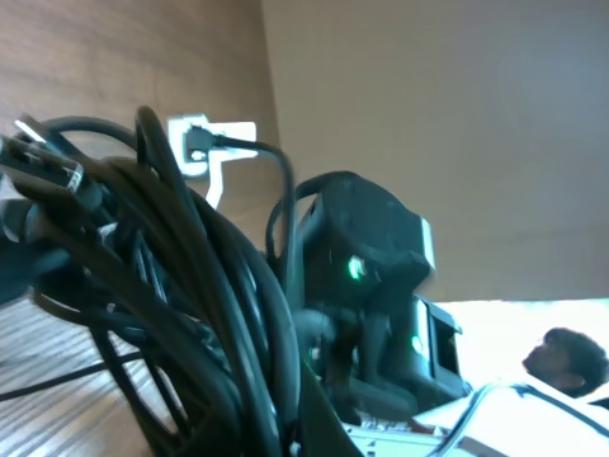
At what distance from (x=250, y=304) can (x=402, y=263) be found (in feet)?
0.470

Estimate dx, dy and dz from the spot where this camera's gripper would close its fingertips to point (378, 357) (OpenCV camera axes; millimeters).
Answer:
(53, 46, 162)

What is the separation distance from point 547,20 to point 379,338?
2.785ft

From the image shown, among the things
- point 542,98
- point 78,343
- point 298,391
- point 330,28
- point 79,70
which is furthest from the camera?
point 330,28

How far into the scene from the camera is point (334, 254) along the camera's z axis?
205 millimetres

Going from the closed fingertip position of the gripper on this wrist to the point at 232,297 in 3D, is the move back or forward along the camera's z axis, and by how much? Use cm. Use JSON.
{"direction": "back", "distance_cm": 1.7}

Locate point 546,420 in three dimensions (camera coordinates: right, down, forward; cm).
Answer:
(17.0, 13.5, 29.9)

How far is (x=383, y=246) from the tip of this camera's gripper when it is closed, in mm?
127

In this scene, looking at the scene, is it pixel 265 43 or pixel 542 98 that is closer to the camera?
pixel 542 98

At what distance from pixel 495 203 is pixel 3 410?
35.02 inches

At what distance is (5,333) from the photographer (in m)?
0.294

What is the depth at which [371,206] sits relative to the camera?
225mm

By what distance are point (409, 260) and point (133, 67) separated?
0.412 m

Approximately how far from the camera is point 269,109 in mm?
906

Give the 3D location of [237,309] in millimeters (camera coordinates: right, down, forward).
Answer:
(-13, 15, 77)

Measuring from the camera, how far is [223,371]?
74mm

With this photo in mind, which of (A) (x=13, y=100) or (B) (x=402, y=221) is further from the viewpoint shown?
(A) (x=13, y=100)

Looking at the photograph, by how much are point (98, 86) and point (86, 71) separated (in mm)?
18

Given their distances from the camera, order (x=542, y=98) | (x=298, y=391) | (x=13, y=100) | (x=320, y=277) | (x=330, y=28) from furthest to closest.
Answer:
1. (x=330, y=28)
2. (x=542, y=98)
3. (x=13, y=100)
4. (x=320, y=277)
5. (x=298, y=391)

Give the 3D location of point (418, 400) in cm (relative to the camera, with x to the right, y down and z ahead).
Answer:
(7.0, 10.7, 26.0)

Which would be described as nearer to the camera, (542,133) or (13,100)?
(13,100)

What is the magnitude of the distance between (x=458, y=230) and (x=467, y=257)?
6.3cm

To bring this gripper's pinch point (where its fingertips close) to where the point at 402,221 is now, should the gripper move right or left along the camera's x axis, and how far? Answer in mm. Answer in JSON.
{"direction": "right", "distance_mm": 60}

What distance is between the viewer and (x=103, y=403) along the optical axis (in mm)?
380

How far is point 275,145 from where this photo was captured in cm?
92.5

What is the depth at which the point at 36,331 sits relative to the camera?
31.8 centimetres

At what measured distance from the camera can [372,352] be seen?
255 millimetres
